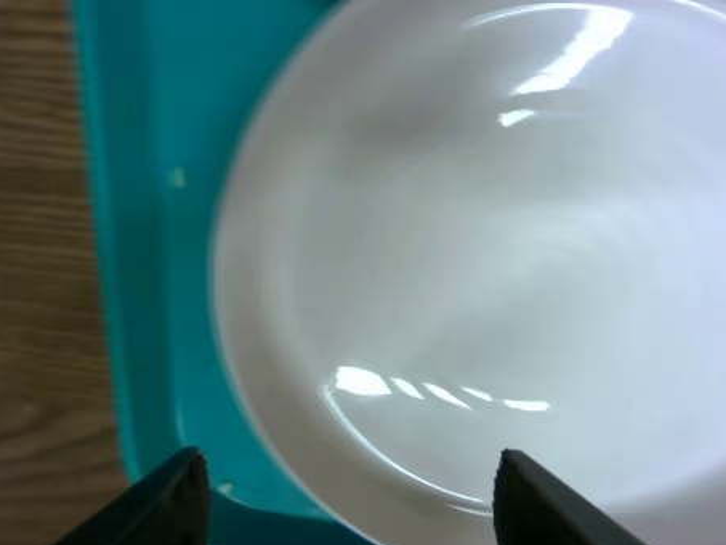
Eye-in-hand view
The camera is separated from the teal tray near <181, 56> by 0.153 metres.
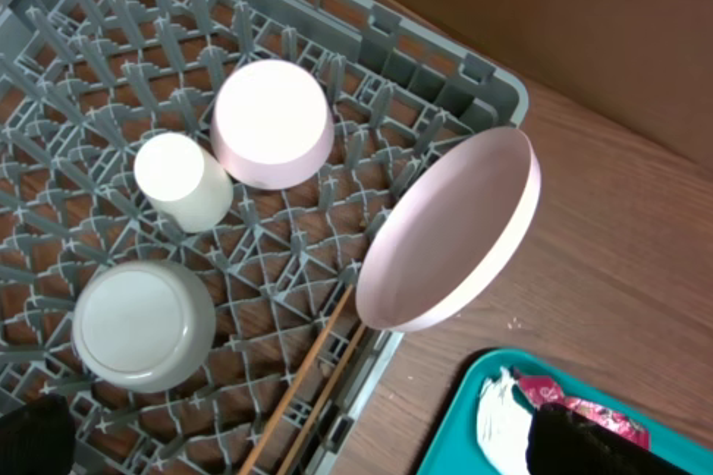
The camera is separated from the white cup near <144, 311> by 0.377 metres.
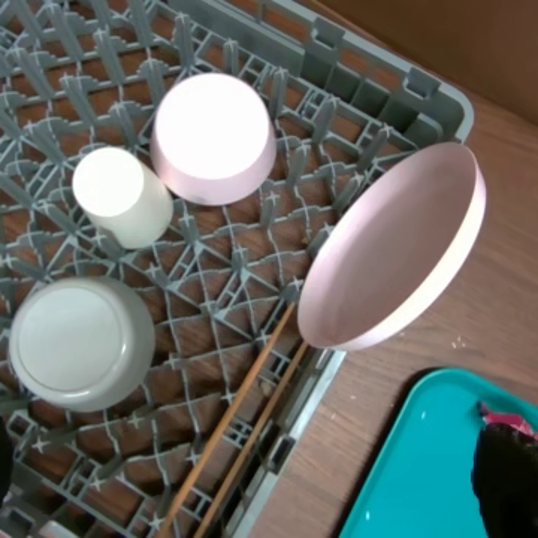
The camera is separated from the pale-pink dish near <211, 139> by 0.413 metres.
